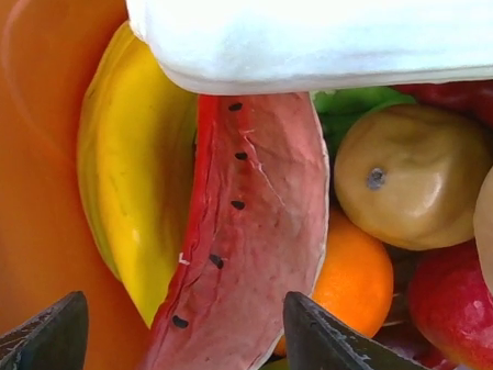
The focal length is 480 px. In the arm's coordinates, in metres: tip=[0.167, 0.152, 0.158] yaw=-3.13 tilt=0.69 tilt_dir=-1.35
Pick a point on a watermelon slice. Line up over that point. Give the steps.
Watermelon slice: pixel (250, 258)
Where the gripper would land: (193, 283)
Offset right in the image ≈ 0.019 m
Offset up in the image ≈ 0.007 m
Image right, in the arm's axes = (cos(yaw), sin(yaw)) = (cos(-3.13), sin(-3.13)) = (-1.000, -0.012)
Image up, in the arm's axes = (-sin(yaw), cos(yaw)) = (0.012, -1.000)
Move = offset right × image right + offset up × image up = 0.019 × (-1.000, -0.012) + 0.007 × (0.012, -1.000) = (-0.019, -0.007) m
Goal = tip + move = (0.167, 0.152) + (-0.019, -0.007) = (0.148, 0.145) m
Distance to move = √((-0.019)² + (-0.007)²) = 0.02025 m
Lined up to begin with (within 0.02 m)? 0.02025 ≥ 0.02, so no
